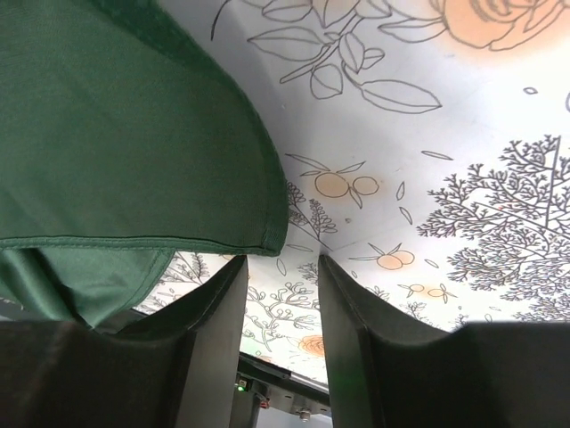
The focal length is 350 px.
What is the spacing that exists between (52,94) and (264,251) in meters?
0.088

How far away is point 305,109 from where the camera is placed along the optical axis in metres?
0.096

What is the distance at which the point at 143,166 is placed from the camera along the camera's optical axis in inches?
4.62

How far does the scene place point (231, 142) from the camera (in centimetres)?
10.5

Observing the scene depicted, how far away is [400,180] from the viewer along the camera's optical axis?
0.109 meters

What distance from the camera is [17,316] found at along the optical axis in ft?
0.933

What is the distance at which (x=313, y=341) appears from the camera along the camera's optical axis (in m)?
0.219

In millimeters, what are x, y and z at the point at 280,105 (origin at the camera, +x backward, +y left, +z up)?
(-97, 1, 31)

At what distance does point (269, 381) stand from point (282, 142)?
24.4 cm

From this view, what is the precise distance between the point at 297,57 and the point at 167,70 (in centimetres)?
3.4

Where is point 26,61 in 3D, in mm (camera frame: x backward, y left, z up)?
(-95, 71, 43)

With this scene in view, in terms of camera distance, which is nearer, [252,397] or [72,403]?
[72,403]

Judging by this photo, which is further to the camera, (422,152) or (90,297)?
(90,297)

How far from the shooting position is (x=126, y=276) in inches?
7.43

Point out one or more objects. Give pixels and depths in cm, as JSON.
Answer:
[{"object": "lifted napkin", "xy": [116, 134], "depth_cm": 10.9}]

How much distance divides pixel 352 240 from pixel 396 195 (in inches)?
1.13

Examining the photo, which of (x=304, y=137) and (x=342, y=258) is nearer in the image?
(x=304, y=137)

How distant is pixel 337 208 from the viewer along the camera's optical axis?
0.124m
